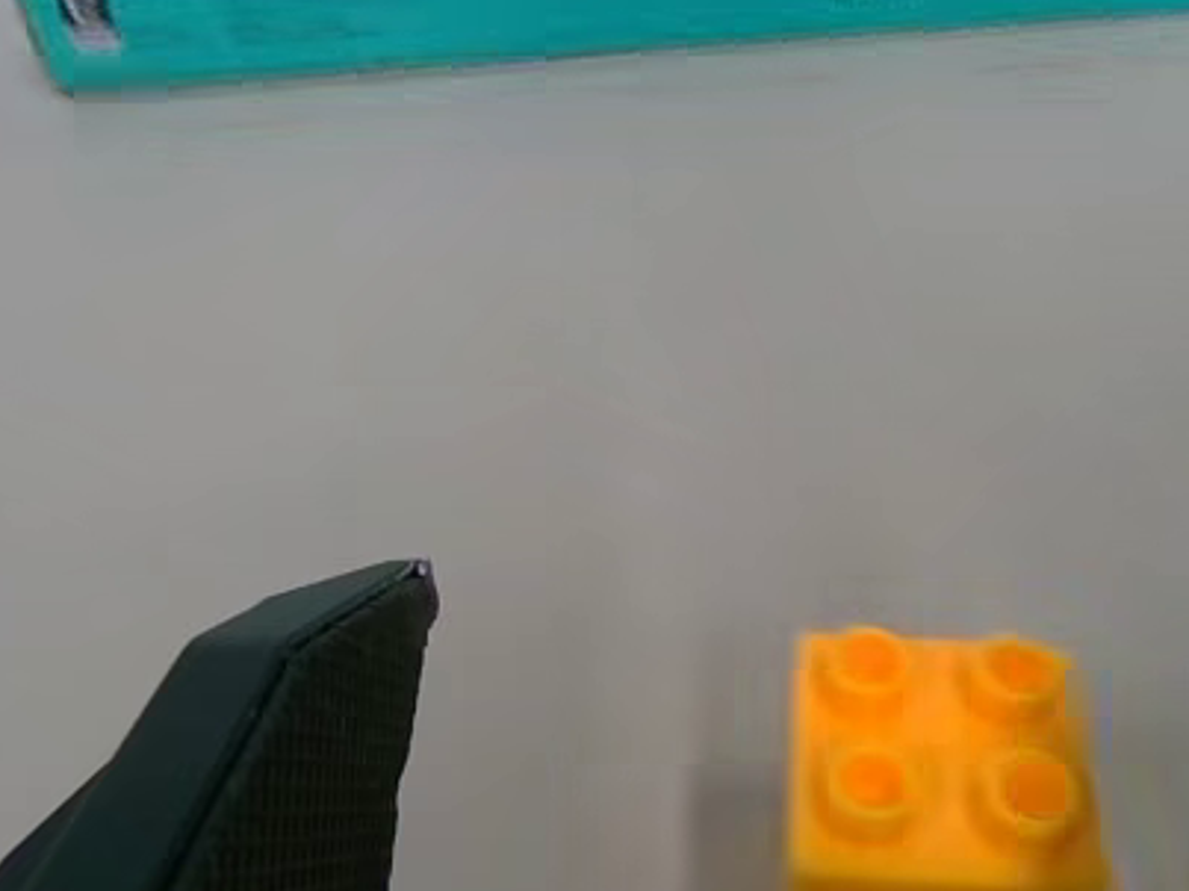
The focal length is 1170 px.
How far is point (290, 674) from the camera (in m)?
0.07
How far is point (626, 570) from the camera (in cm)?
16.6
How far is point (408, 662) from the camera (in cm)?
9.5
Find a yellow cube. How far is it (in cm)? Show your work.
Position in the image: (948, 860)
Opposite edges: (790, 836), (1103, 845)
Size in pixels = √((1103 − 790)² + (845 − 836)²) = 313 px
Real size ≈ 2.7 cm
Distance = focal length × real size ÷ size in pixels = 1170 × 2.7 ÷ 313 = 10.1 cm
